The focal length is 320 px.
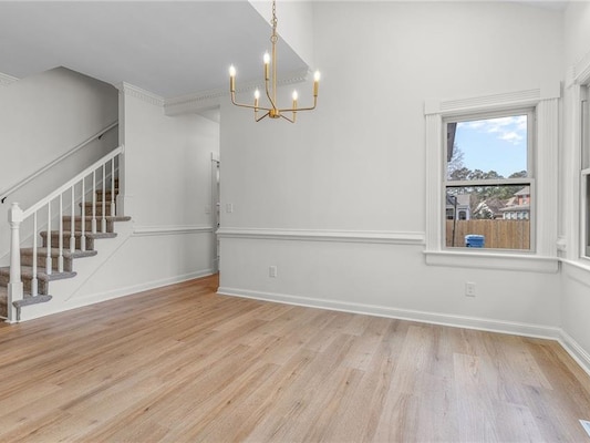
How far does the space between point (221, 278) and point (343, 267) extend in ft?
5.51

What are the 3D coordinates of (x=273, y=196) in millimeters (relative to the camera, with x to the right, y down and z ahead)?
(-241, -296, 3852)

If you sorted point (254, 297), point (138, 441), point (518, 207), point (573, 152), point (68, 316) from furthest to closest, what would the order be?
point (254, 297)
point (68, 316)
point (518, 207)
point (573, 152)
point (138, 441)

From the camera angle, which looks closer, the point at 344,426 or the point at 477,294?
the point at 344,426

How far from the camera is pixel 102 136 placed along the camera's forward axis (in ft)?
16.0

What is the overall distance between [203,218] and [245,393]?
3859mm

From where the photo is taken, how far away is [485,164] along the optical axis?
114 inches

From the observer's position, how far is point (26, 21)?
2.87 metres

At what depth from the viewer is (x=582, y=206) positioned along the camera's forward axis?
2.30 m

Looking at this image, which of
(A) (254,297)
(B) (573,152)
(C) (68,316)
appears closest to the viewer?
(B) (573,152)

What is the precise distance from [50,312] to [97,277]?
61cm

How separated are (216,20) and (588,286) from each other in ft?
11.4

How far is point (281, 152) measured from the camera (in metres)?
3.78

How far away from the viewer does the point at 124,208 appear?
4.20 meters

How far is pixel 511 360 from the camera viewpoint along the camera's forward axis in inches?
87.5

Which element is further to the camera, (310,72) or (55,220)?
(55,220)

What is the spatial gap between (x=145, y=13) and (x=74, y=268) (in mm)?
2676

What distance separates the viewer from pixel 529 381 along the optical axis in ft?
6.34

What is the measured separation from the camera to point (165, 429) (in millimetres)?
1566

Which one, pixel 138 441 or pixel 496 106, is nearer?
pixel 138 441

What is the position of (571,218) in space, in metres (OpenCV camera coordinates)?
(2.12, -0.02, 2.37)

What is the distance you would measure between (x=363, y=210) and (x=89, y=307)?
3.14 meters

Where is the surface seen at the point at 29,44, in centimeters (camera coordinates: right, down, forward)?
(-254, -169, 322)
